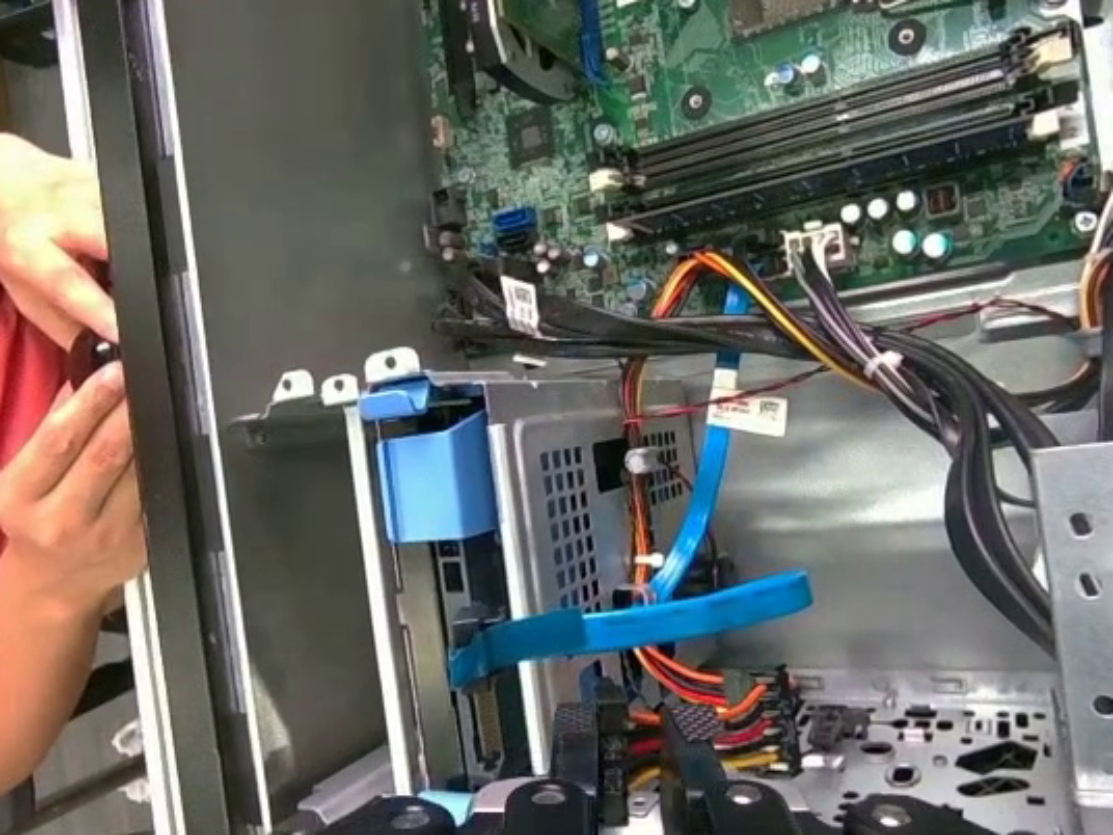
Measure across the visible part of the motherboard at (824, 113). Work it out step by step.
Real size ~ 25.1 cm
Endpoints: (435, 113), (1087, 113)
Apparent size = 1087 - 435 = 652 px
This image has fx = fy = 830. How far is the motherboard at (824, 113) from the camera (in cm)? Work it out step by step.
Distance = focal length * real size / apparent size = 830 * 25.1 / 652 = 32.0 cm
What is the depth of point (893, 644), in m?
0.31
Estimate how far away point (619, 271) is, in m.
0.33
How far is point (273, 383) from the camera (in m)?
0.25
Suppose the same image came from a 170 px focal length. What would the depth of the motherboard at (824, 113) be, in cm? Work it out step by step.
Distance = focal length * real size / apparent size = 170 * 25.1 / 652 = 6.5 cm
